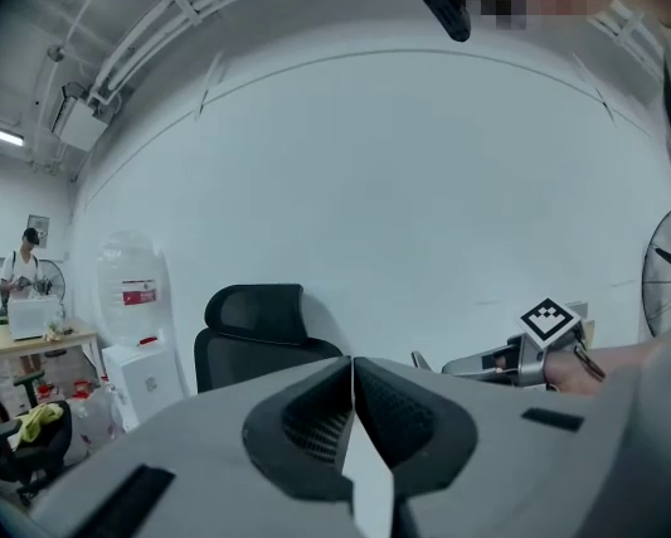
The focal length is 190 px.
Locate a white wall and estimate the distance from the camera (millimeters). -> (364, 165), 567mm
